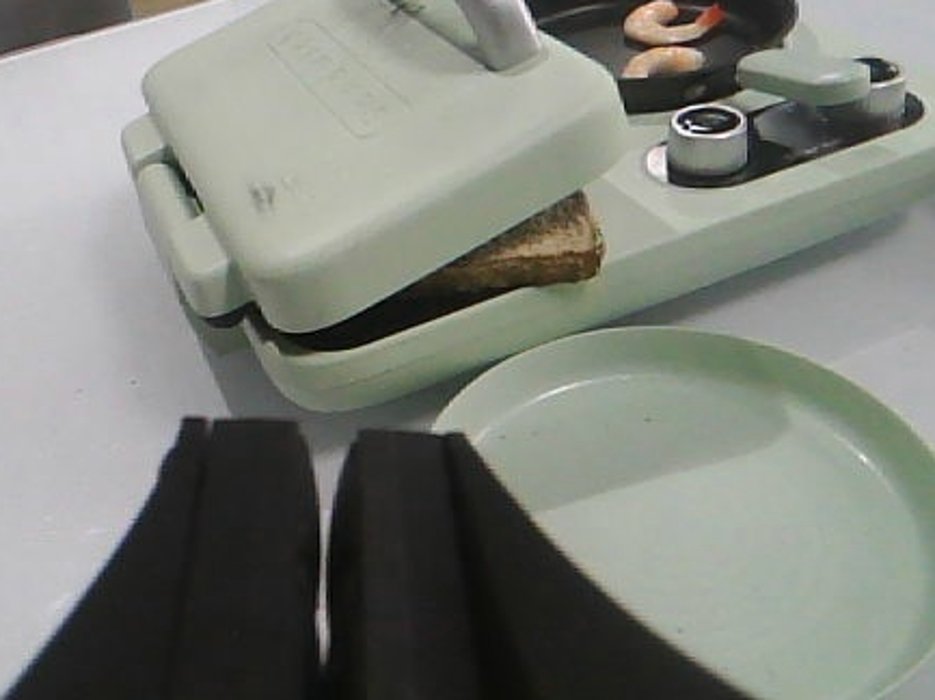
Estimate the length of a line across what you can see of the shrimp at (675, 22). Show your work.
Actual size ≈ 5.1 cm
Edge pixels: (625, 22), (720, 22)
Size in the image = 720 - 625 = 95 px
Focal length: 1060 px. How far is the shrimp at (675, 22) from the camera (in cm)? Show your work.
Depth = focal length * actual size / size in the image = 1060 * 5.1 / 95 = 56.9 cm
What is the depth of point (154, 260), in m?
0.594
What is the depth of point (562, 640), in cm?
7.6
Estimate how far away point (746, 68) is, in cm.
47.7
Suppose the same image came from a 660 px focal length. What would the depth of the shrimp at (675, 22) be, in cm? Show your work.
Depth = focal length * actual size / size in the image = 660 * 5.1 / 95 = 35.4 cm
